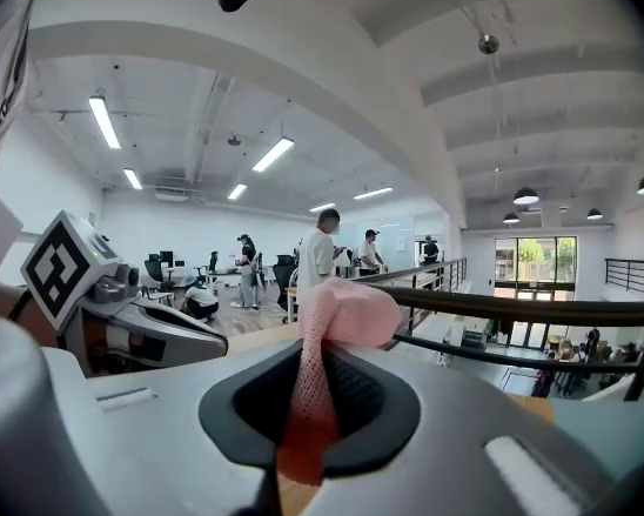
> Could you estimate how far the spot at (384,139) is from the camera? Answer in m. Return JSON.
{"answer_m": 1.36}
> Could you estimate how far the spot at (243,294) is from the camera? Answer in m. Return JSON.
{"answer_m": 3.93}
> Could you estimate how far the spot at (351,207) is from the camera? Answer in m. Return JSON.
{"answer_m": 6.48}
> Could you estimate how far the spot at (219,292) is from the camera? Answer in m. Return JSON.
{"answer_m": 5.00}
